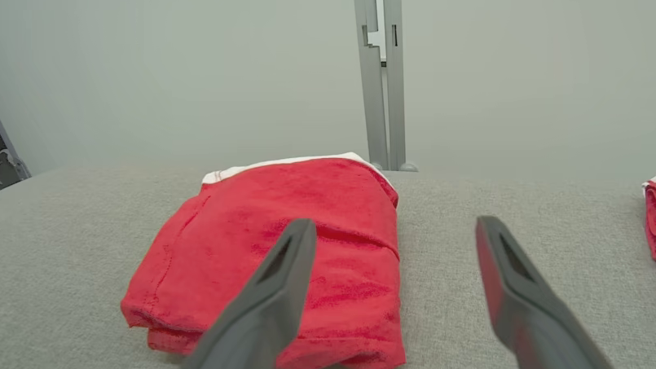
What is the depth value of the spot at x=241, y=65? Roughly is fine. 842 mm
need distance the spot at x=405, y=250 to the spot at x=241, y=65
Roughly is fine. 637 mm
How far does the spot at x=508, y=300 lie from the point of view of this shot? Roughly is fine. 78 mm
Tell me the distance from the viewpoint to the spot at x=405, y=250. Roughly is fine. 326 mm
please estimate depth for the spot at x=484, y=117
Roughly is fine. 718 mm
